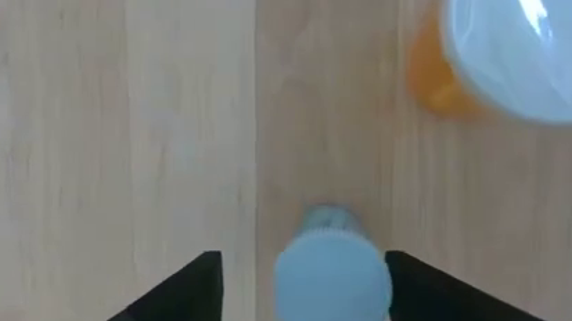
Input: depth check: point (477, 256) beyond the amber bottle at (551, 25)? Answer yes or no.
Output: yes
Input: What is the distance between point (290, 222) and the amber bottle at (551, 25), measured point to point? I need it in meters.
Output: 0.098 meters
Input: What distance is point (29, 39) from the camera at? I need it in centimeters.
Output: 16.3 centimeters
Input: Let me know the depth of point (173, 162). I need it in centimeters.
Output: 16.0 centimeters
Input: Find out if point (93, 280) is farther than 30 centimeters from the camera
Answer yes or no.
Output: no
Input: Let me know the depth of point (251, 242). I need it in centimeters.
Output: 15.9 centimeters
